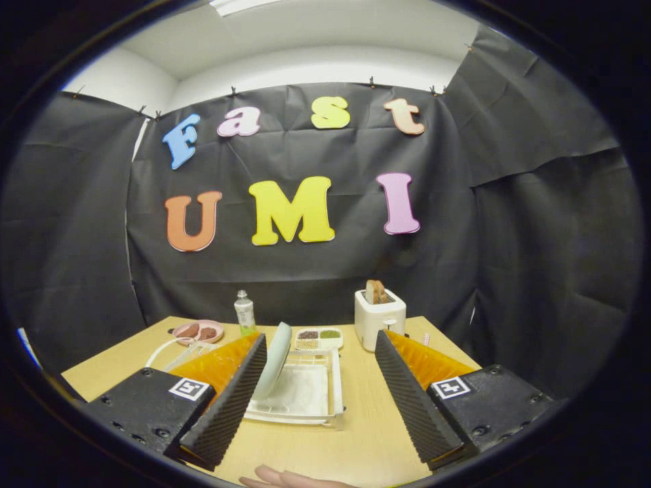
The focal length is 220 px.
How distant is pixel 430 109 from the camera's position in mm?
895

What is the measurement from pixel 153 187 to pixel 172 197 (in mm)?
166

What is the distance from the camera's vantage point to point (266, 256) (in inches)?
35.03

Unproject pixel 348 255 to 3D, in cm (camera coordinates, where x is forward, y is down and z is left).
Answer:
(89.5, 5.6, -9.6)

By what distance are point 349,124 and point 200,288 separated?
1130 mm

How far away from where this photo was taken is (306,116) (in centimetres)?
89.5

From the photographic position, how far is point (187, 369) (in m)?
0.071

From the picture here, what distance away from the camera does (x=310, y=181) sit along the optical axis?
0.902 m

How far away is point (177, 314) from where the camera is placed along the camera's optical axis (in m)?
0.842

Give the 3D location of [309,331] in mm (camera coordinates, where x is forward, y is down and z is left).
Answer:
(724, 357, 57)

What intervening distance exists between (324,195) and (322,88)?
749 millimetres

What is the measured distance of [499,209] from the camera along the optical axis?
2.315ft

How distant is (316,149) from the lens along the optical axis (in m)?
0.898

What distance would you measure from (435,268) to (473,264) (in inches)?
8.76

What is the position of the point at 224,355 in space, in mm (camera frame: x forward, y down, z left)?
(97, 71, 56)

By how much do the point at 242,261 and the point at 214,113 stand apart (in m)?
0.945

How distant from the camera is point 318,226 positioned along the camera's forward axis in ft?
2.955

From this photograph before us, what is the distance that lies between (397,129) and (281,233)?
0.813 m
